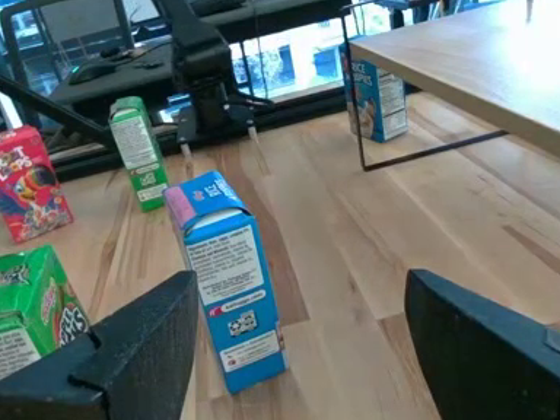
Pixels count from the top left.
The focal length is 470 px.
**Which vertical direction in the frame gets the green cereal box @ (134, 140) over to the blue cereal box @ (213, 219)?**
down

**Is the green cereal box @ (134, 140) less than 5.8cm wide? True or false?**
True

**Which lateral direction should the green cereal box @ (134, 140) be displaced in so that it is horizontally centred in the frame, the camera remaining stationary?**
right

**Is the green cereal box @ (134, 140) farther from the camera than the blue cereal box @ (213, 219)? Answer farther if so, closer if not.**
farther

